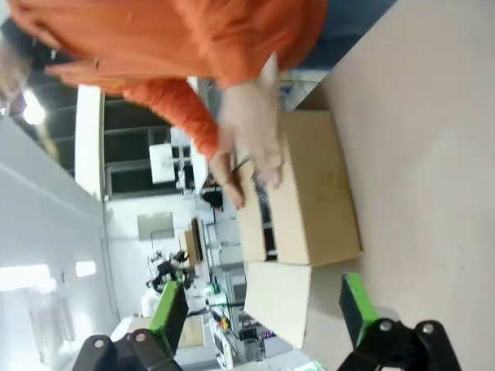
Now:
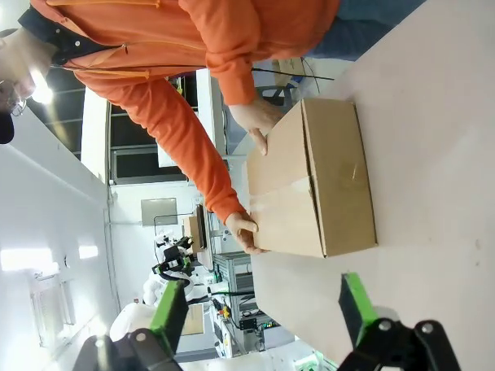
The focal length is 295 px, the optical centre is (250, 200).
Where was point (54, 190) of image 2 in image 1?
[49, 208]
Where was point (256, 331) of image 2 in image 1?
[256, 341]
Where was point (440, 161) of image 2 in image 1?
[417, 165]
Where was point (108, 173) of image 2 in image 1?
[103, 190]
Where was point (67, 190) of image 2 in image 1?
[63, 208]
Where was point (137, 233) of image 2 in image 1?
[135, 249]
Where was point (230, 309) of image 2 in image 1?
[229, 320]
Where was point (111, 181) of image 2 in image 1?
[106, 197]
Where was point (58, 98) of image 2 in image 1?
[49, 116]
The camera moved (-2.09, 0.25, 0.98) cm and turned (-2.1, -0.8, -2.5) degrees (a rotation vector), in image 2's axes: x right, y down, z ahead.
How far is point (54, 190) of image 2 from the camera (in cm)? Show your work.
Same point in image 1: (49, 208)
Lens distortion: too large to triangulate
Estimated depth ≈ 288.3 cm
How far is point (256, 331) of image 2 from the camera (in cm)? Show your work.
Same point in image 1: (256, 341)
Lens distortion: too large to triangulate
Estimated depth ≈ 248.0 cm
